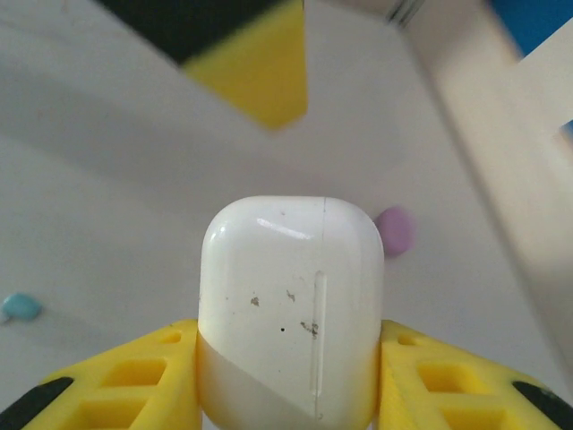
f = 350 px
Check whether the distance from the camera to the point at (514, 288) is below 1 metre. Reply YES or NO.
YES.
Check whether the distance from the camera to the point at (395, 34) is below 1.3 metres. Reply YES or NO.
YES.
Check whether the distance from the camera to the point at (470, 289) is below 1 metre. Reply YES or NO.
YES.
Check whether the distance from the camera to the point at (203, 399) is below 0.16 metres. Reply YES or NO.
YES.
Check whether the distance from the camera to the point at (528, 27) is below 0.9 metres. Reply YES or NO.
YES.
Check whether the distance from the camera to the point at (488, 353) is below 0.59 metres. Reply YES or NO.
YES.
